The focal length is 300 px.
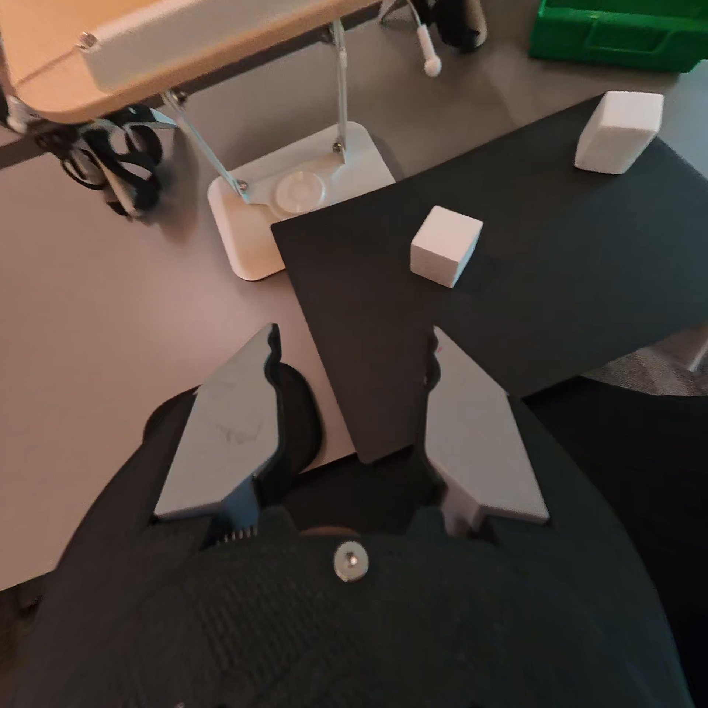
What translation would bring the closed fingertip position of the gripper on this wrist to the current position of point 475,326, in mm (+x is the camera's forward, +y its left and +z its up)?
(149, -123, 13)

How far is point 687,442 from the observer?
0.597ft

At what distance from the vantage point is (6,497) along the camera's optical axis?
33.3cm

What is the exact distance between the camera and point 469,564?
49 mm

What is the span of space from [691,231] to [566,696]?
0.436m

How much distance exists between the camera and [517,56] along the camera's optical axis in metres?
0.395

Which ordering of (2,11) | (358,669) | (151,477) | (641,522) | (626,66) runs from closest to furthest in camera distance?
(358,669)
(151,477)
(641,522)
(2,11)
(626,66)

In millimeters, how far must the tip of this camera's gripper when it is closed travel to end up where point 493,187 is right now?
307

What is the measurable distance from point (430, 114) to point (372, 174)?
118 mm

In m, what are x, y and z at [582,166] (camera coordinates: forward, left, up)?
(0.327, -0.251, 0.207)

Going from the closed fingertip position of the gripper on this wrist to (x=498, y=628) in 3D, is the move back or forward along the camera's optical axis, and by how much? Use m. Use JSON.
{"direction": "back", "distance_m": 0.110}

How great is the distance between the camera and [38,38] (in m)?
0.223

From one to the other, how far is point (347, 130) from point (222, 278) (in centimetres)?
25.7

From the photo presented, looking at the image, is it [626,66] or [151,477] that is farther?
[626,66]

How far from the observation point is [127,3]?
222 millimetres

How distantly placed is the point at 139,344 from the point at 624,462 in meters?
0.471

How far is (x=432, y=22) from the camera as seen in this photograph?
0.387 meters

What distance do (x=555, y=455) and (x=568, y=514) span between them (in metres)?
0.015

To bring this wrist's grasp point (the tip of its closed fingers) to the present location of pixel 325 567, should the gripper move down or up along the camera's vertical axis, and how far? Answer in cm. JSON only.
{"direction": "down", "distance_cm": 5.0}

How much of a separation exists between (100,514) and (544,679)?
80 millimetres

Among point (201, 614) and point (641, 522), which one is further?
point (641, 522)

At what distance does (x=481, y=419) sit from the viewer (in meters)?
0.082

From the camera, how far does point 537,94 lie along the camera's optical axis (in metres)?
0.378

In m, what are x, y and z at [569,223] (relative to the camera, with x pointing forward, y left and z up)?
(0.318, -0.230, 0.140)

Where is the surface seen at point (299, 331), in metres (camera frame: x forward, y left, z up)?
(0.343, 0.063, 0.026)

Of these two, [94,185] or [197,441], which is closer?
[197,441]

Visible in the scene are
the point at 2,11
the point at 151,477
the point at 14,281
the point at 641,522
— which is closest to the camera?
the point at 151,477
